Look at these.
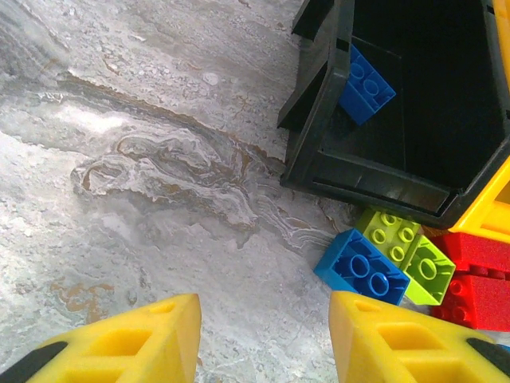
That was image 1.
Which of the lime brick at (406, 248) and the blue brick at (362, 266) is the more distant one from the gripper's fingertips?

The lime brick

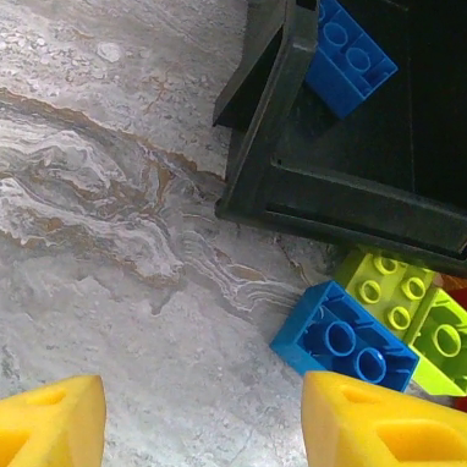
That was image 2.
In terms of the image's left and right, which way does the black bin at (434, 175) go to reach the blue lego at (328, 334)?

Left

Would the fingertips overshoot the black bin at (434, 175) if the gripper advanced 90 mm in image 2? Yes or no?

No

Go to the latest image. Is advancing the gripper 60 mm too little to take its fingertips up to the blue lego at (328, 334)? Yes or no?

Yes

